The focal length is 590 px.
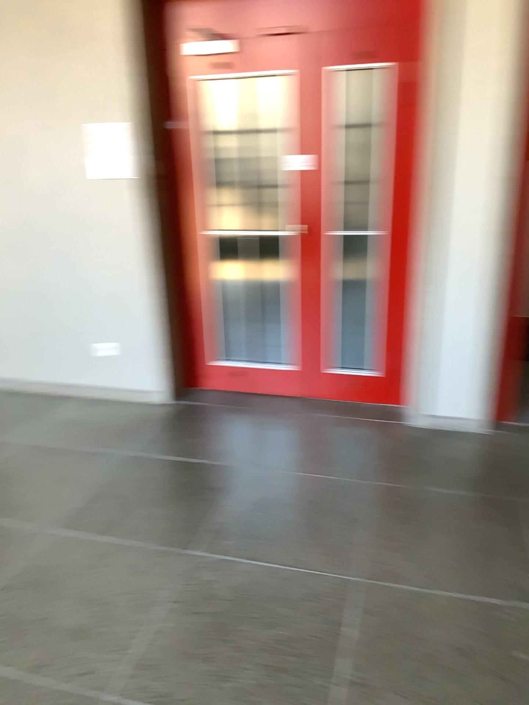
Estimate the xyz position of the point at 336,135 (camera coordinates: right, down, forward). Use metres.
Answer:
(0.41, -1.17, 3.26)

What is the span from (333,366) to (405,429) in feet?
2.08

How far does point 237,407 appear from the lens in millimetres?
3713

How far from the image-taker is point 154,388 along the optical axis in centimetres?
393

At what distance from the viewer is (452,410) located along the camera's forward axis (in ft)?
11.6

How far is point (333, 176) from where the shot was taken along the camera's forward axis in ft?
10.9

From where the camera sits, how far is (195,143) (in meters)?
3.42

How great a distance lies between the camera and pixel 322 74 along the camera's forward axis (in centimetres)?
317

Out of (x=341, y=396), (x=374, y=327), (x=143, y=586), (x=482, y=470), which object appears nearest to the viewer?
(x=143, y=586)

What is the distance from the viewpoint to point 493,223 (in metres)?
3.05

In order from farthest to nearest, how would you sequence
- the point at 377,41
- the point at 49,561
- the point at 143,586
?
the point at 377,41, the point at 49,561, the point at 143,586

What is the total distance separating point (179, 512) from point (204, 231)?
1.71 m

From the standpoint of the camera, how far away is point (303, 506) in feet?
8.74

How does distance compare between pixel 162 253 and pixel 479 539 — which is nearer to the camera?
pixel 479 539

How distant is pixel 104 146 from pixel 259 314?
53.3 inches

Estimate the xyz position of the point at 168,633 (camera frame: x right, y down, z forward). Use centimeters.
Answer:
(-32, 98, 199)

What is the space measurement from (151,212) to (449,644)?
2.83 meters

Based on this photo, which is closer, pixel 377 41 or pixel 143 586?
pixel 143 586

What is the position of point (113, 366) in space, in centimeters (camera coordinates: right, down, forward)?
(-100, 14, 388)

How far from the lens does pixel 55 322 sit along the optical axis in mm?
3809

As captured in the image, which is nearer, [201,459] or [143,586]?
[143,586]

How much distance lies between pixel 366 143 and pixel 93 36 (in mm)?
1646

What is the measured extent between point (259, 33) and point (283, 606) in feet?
9.32
